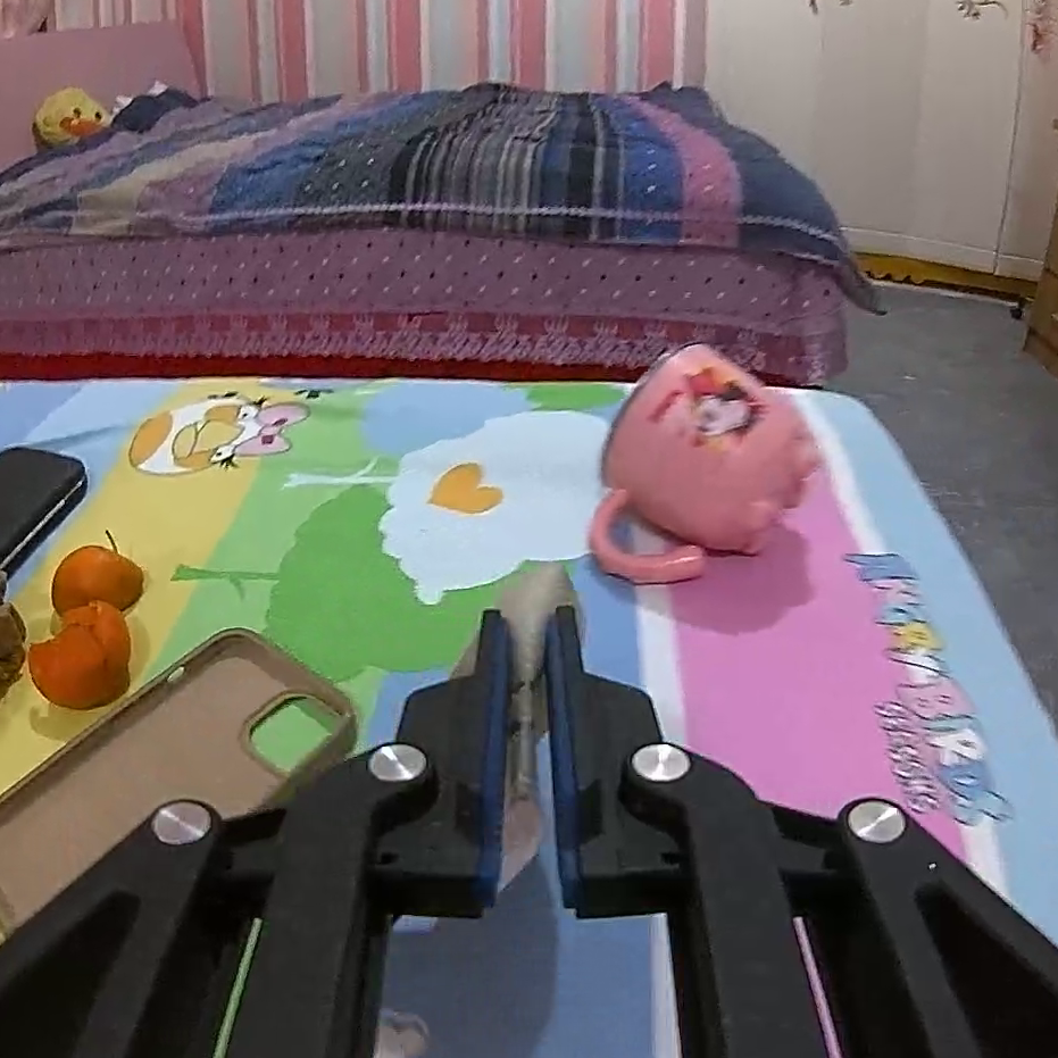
### Which half of a non-mirrored copy of this photo contains the peeled tangerine at (94, 573), right or left?
Options: left | right
left

### If a finger tracing straight across the picture must touch the peeled tangerine at (94, 573) before the pink mug at (706, 450), does it start from the left or right?
Options: left | right
left

